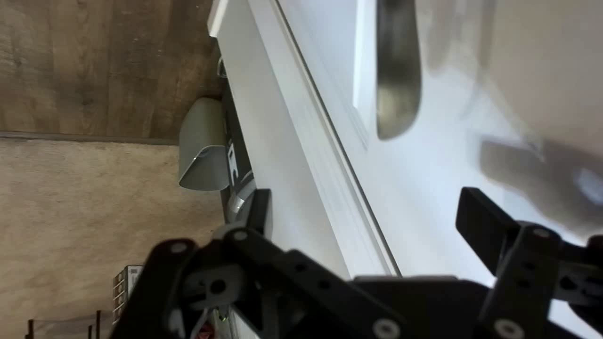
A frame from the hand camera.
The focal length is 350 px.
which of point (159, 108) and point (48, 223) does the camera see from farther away Of point (159, 108) and point (48, 223), the one sitting further away is point (48, 223).
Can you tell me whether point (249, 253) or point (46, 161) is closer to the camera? The nearer to the camera, of point (249, 253) and point (46, 161), is point (249, 253).
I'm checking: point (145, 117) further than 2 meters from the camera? no
